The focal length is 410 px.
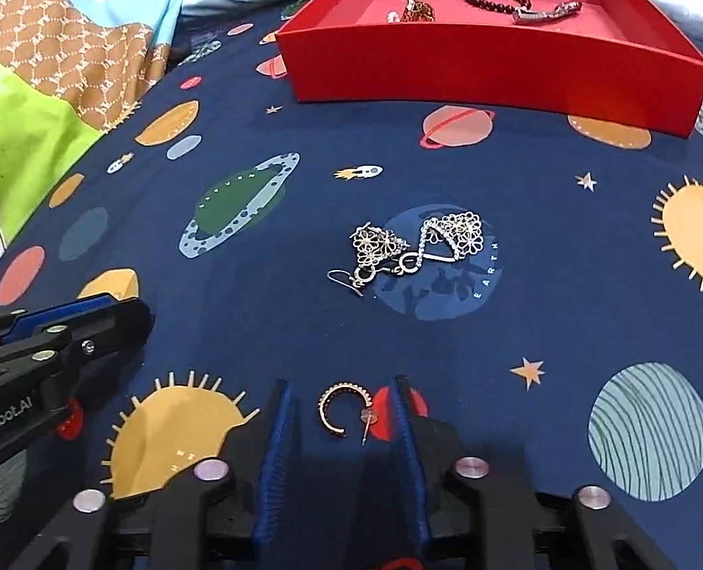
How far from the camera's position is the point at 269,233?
17.7cm

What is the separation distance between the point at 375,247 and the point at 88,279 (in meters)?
0.153

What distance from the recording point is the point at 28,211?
0.293 meters

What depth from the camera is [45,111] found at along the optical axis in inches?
11.84

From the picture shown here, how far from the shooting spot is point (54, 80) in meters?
0.313

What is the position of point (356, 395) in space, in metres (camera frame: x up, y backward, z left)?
(-0.036, -0.130, -0.002)

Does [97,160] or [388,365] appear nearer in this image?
[388,365]

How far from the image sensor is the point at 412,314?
0.467ft

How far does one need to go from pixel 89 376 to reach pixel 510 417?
17.0cm

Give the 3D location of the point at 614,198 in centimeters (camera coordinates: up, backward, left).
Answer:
(3.8, -15.1, -11.6)

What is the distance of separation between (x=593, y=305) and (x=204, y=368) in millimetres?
145

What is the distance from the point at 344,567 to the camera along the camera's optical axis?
99 millimetres

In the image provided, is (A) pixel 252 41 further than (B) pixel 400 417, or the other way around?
(A) pixel 252 41

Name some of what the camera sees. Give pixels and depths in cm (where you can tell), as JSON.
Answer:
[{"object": "red tray", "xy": [498, 69], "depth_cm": 18.0}, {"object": "dark bead bracelet", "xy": [495, 1]}]

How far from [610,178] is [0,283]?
371mm

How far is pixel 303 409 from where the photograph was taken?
13.0cm

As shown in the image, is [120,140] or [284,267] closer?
[284,267]

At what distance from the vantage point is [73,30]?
1.104 ft
